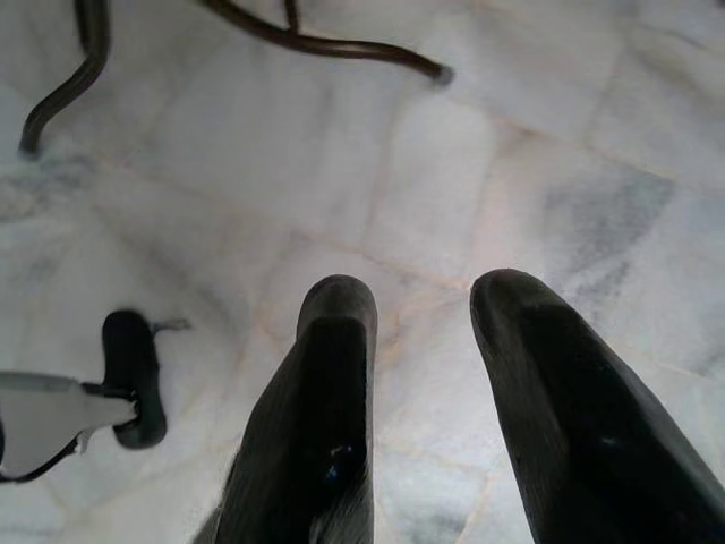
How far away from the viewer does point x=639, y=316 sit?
around 64.0 cm
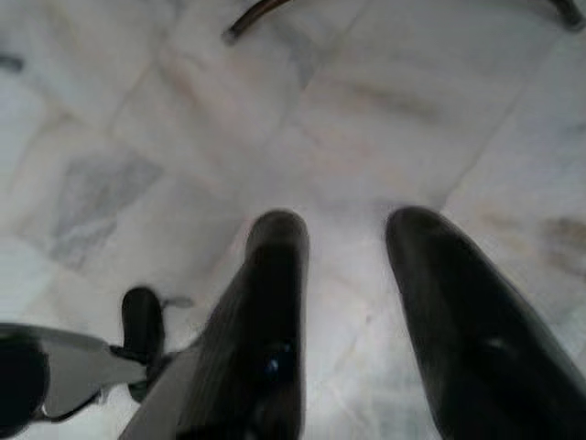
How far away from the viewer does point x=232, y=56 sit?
around 67.1 cm
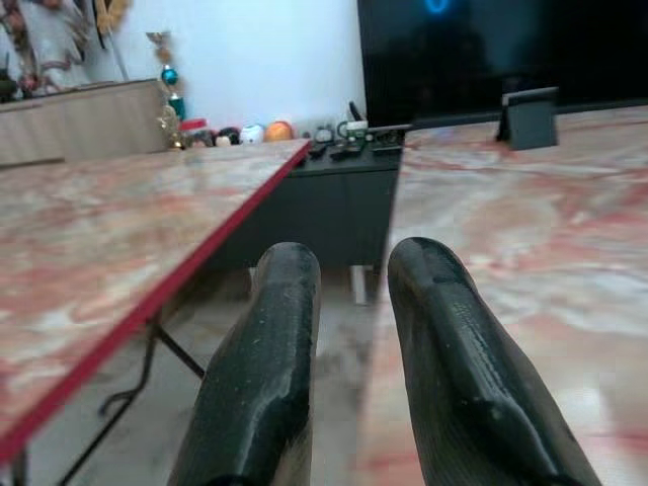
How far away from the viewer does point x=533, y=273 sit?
around 32.0 cm
